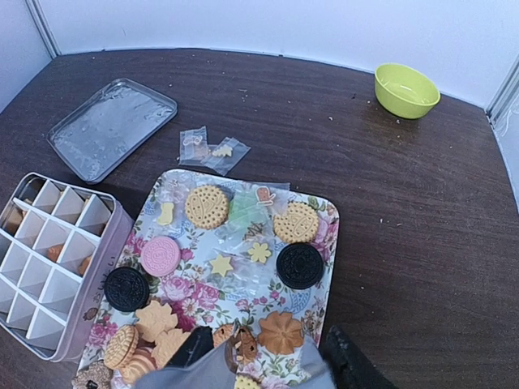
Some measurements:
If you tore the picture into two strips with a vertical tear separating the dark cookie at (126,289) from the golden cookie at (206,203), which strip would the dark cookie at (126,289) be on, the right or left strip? left
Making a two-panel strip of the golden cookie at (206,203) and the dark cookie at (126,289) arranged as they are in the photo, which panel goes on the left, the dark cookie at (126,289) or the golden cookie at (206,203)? the dark cookie
